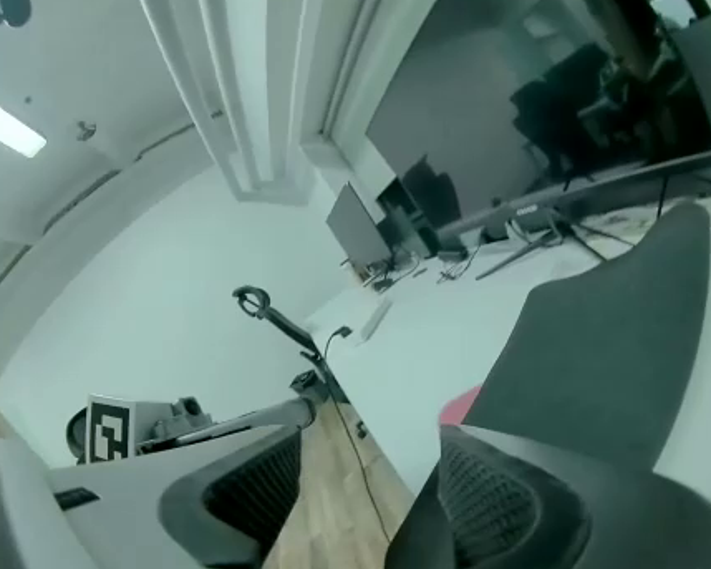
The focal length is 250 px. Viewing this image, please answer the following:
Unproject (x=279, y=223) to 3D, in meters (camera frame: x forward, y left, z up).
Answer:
(2.377, 0.740, 0.597)

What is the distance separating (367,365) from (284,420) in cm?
38.8

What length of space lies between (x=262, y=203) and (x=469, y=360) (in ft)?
8.066

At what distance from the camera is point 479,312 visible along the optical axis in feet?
1.389

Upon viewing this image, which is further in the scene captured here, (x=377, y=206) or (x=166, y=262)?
(x=166, y=262)

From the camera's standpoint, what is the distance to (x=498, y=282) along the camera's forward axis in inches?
18.41

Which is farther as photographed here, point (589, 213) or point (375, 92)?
point (375, 92)

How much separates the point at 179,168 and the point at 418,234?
8.237ft

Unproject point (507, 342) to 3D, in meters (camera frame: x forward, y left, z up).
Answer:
(0.297, -0.204, -0.076)

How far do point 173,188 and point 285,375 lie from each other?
2135mm

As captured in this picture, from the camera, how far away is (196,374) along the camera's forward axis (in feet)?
6.705

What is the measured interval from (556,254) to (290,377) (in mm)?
2342

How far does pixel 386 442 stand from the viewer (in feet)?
0.961

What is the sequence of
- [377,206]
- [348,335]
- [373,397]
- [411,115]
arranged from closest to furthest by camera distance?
[373,397] → [411,115] → [348,335] → [377,206]

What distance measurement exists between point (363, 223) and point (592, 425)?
1059 millimetres

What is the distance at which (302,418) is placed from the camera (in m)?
0.174

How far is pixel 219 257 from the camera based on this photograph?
2199 mm

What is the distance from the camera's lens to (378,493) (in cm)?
96.8

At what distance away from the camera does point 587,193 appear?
272mm

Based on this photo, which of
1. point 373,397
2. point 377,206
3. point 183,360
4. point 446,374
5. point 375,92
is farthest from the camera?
point 183,360

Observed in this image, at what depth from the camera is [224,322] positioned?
2.160m

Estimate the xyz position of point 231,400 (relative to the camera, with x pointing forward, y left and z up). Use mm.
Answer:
(2108, 1185, -1076)

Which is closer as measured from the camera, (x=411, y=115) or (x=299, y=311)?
(x=411, y=115)
